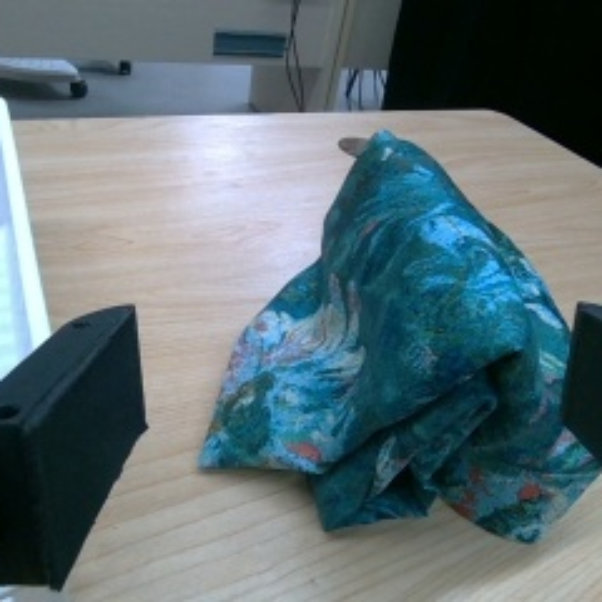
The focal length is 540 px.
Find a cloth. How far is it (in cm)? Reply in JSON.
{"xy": [415, 352], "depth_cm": 15.9}
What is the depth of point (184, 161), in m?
0.413
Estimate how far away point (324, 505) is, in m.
0.196
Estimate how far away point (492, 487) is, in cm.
19.9
